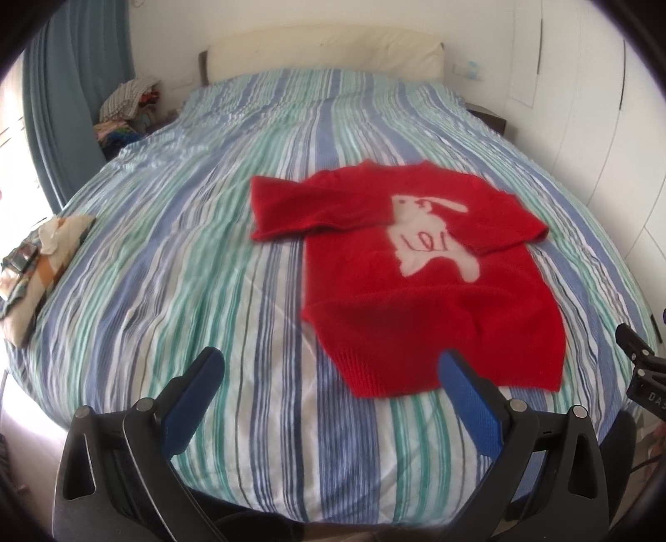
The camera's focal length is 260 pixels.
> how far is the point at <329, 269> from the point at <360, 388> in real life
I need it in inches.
Measured in 3D, the distance from the point at <360, 388> to the point at <329, 269> is 5.9 in.
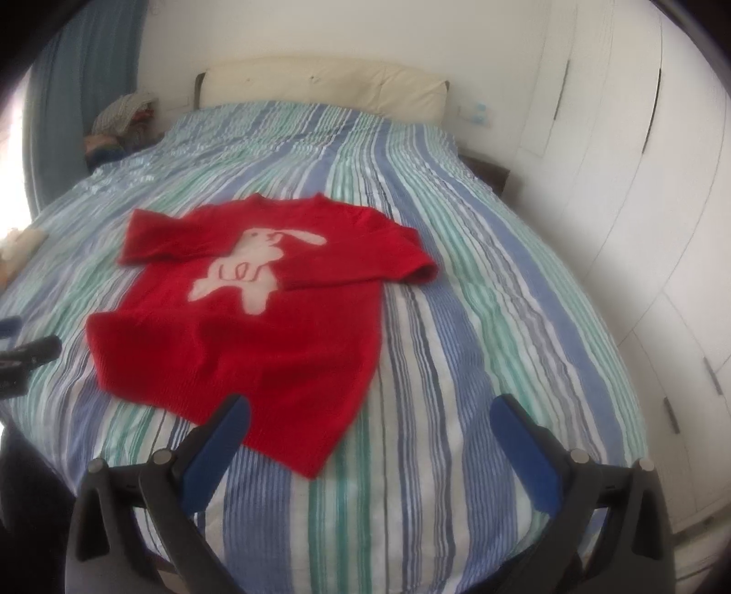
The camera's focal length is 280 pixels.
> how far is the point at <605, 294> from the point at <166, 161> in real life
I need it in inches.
Measured in 3D, the distance from the point at <166, 161> to the point at <605, 294> is 74.6 in.
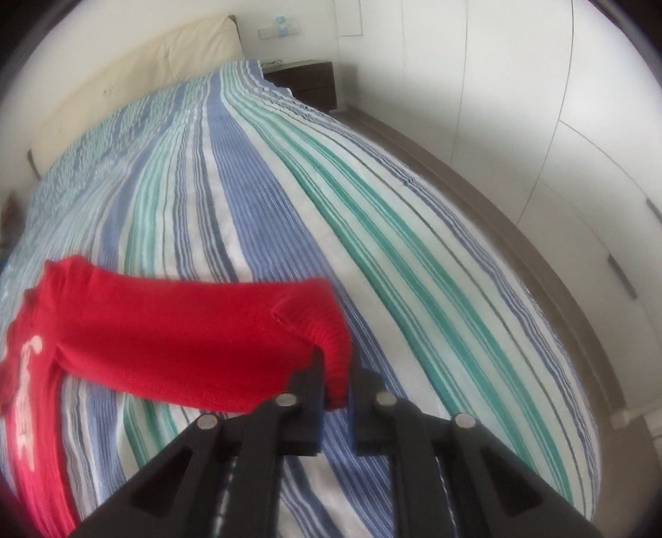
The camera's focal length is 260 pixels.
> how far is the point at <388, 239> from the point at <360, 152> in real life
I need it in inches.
Measured in 3D, the distance from the point at <360, 152> to the point at <388, 239> is 4.9 in.
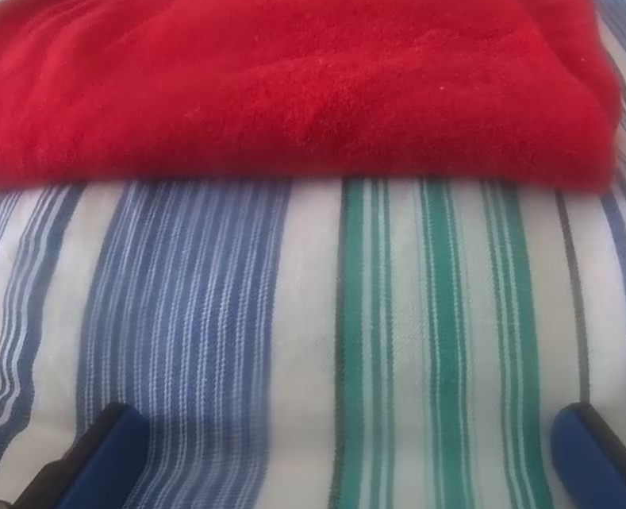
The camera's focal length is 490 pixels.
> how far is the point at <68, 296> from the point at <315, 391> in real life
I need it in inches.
Measured in 3D, the distance from the point at <315, 391> to the point at <68, 296> is 2.7 in.
